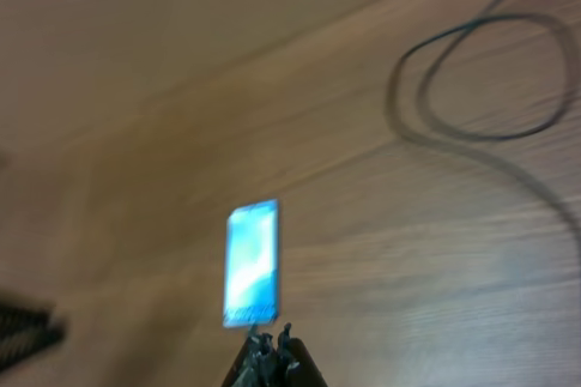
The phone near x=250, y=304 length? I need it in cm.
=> 16.3
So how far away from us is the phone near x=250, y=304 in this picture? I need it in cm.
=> 48.3
